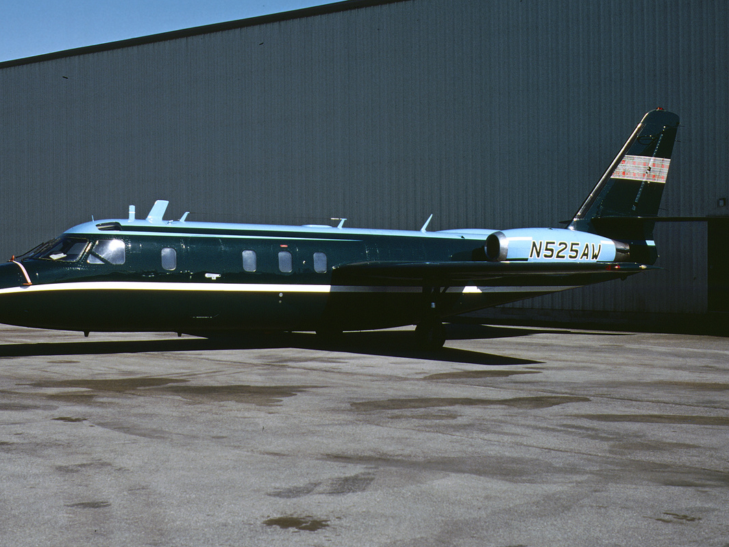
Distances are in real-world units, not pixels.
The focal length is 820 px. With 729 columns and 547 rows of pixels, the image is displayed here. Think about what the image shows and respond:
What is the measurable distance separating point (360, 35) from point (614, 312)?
13.8m

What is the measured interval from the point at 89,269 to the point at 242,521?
1077 centimetres

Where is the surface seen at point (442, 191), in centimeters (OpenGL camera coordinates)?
(276, 289, -2908)

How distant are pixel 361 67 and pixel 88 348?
1739cm

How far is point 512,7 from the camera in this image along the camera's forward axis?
27701 millimetres

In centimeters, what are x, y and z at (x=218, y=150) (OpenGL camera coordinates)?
(-620, 521, -3476)

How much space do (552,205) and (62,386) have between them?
18822 mm

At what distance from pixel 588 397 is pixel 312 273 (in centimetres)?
797

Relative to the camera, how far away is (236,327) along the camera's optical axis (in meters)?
16.9

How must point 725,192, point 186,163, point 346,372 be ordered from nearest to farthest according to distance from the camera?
point 346,372, point 725,192, point 186,163

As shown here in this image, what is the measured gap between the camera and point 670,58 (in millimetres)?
24923

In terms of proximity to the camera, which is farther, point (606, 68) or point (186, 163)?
point (186, 163)

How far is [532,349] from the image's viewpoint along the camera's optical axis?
59.3ft

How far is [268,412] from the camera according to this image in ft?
32.0

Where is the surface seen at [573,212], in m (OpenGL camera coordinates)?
(6.74, 1.98, -26.66)

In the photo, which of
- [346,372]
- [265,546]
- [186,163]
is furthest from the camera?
[186,163]

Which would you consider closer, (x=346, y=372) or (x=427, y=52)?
(x=346, y=372)

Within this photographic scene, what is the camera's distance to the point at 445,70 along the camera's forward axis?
29.0m

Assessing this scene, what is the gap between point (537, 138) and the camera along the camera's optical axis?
89.4 feet

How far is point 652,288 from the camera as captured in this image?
25293 millimetres

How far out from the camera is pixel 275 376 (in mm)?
13061

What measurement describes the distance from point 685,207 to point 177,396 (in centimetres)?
1854

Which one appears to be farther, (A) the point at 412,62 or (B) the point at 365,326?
(A) the point at 412,62
